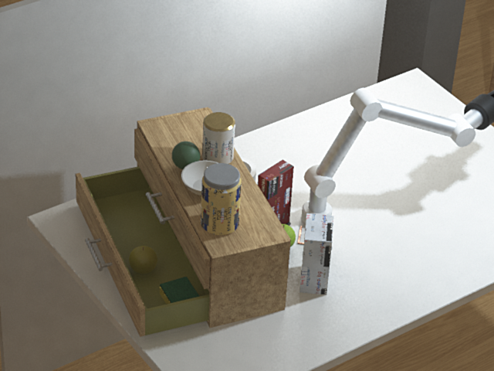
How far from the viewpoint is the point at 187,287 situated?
11.733 ft

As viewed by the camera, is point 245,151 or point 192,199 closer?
point 192,199

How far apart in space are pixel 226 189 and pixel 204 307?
0.30 meters

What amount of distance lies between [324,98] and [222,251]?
1.17m

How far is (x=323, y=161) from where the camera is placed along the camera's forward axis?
12.285ft

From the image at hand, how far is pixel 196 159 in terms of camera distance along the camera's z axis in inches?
142.11

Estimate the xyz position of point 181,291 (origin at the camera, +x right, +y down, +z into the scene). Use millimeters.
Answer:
(-151, 242, 3563)

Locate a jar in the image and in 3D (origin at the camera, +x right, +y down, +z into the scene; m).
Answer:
(221, 199), at (-0.056, 0.029, 3.392)

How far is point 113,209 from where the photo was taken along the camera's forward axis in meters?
3.83

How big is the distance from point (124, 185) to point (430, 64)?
151.1 centimetres

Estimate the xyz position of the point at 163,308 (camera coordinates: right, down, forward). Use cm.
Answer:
(-18.6, 27.1, 346.4)

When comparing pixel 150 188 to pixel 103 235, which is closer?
pixel 103 235

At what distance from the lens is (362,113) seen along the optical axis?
143.95 inches

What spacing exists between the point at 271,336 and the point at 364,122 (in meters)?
0.56

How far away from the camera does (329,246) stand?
139.57 inches

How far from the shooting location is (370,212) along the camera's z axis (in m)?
3.88

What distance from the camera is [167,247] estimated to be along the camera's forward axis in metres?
3.73
